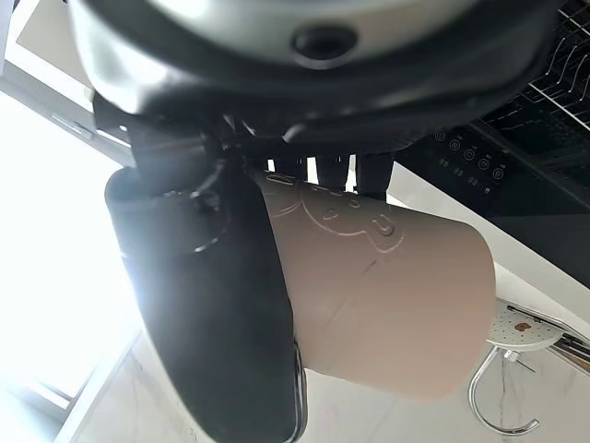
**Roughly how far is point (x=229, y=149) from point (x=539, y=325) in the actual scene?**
73.1 cm

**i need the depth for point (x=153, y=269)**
6.3 cm

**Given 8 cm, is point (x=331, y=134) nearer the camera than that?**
yes

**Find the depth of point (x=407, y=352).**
9.1 cm

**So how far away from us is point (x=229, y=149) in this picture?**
6.1 cm

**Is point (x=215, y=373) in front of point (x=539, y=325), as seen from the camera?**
yes

